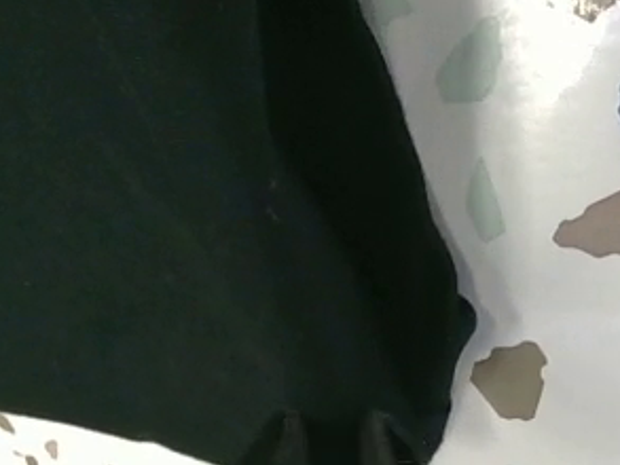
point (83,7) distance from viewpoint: 0.16 m
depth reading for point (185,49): 0.15 m
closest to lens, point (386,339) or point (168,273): Point (386,339)
